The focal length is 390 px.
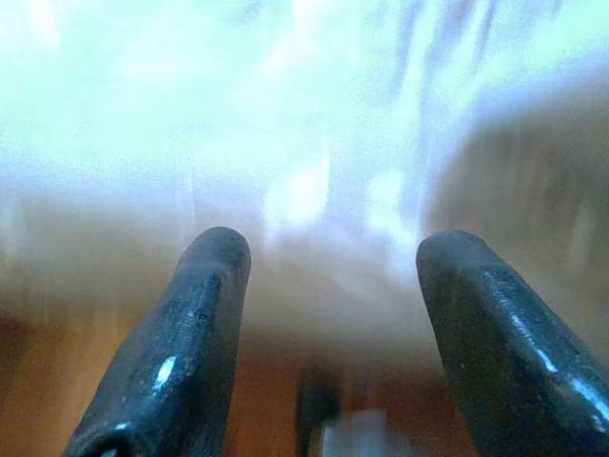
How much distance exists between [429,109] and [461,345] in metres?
0.241

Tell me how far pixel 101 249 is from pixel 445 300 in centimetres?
28.2

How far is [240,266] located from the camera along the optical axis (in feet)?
0.302

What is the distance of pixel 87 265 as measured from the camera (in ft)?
1.004

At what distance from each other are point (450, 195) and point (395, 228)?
4.5 centimetres

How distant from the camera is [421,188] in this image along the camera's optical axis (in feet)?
0.883

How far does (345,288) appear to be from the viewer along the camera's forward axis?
276mm

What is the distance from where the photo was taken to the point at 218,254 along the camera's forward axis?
0.272 feet

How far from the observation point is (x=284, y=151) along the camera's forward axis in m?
0.284

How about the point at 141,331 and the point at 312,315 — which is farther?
the point at 312,315

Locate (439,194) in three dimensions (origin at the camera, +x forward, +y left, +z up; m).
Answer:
(0.267, -0.093, 0.022)

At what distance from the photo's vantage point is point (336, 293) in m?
0.279

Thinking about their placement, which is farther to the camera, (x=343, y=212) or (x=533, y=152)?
(x=343, y=212)

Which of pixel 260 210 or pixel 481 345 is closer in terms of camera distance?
pixel 481 345

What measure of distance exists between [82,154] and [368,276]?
233mm

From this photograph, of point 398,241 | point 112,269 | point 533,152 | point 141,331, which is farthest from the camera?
point 112,269

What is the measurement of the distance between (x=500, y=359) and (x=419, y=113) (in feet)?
0.821

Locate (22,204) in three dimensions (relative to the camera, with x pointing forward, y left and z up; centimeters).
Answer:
(29.3, 21.6, 1.7)

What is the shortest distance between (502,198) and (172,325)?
0.242m

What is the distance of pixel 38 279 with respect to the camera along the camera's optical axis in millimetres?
327

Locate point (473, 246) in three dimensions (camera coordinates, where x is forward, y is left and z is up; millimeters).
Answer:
(87, -38, -4)

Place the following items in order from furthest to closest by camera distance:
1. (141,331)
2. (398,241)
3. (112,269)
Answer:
(112,269), (398,241), (141,331)

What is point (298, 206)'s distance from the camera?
27.2 cm
